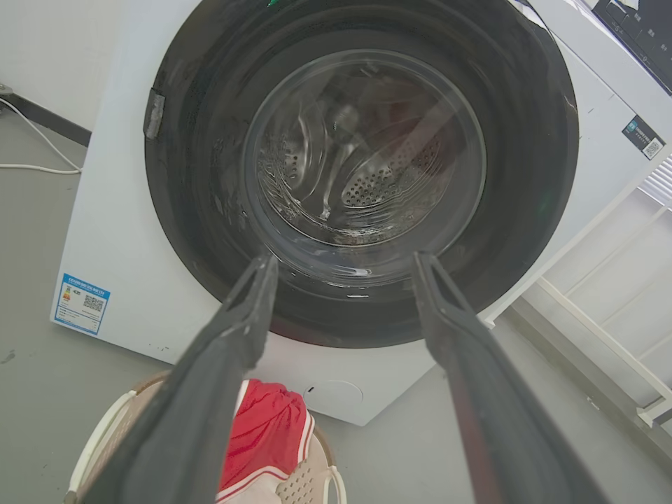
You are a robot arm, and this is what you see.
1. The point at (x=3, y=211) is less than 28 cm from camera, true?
No.
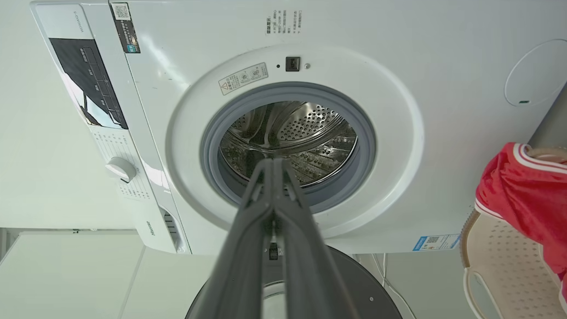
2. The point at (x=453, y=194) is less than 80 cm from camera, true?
Yes.
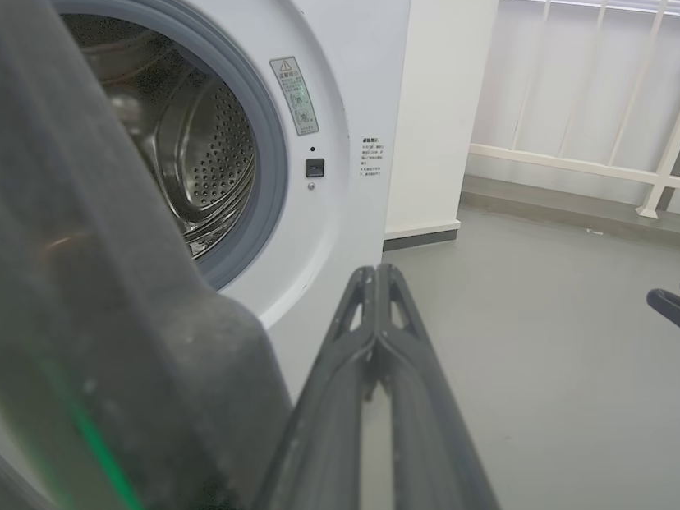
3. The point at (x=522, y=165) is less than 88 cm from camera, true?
No.
